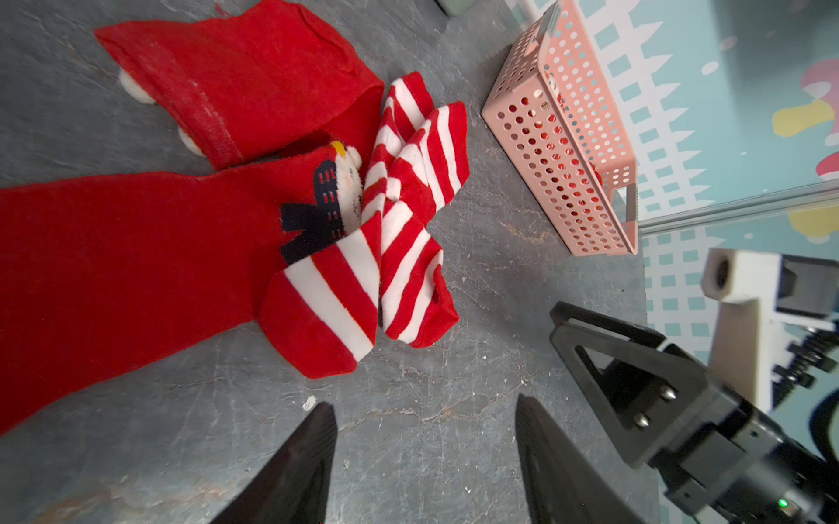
What lateral and vertical jog brings the TCP onto the line toward the pink basket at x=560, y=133, in inches? Return JSON. Use signs: + is right and up. -> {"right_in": 6, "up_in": 2}
how far is the pink basket in front of gripper along the direction its pointing
Report lengths in inches. Return JSON. -> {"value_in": 11}
